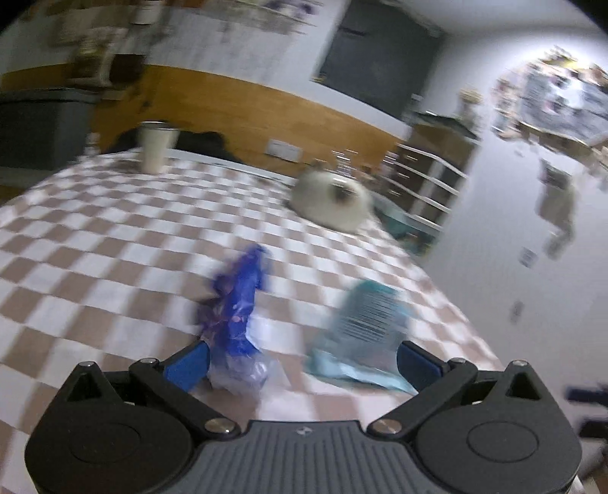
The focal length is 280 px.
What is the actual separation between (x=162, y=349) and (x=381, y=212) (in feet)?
3.58

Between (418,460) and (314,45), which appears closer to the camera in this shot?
(418,460)

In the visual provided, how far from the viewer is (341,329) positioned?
0.22 metres

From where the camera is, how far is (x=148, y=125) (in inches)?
17.44

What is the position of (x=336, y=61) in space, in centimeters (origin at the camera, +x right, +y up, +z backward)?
(17.5, 114.2, -118.1)

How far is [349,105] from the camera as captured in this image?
130.9 cm

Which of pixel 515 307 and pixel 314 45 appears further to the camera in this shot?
pixel 314 45

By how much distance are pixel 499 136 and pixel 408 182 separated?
18.92 inches

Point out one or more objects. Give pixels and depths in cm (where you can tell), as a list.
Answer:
- crumpled blue plastic wrapper [238, 323]
- barcode [365, 334]: 22.2 cm
- checkered tablecloth [95, 266]: 21.8 cm

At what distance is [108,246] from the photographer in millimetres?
250

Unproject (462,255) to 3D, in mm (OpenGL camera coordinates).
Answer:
(657, 92, -1046)

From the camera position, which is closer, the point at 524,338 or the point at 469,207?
the point at 524,338

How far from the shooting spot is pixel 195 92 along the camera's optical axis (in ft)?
3.62

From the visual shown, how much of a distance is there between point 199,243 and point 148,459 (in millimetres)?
307

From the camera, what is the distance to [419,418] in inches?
2.45

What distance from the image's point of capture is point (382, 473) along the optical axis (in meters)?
0.04

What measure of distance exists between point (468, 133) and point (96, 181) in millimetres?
1293

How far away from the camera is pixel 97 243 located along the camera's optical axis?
24.6 cm
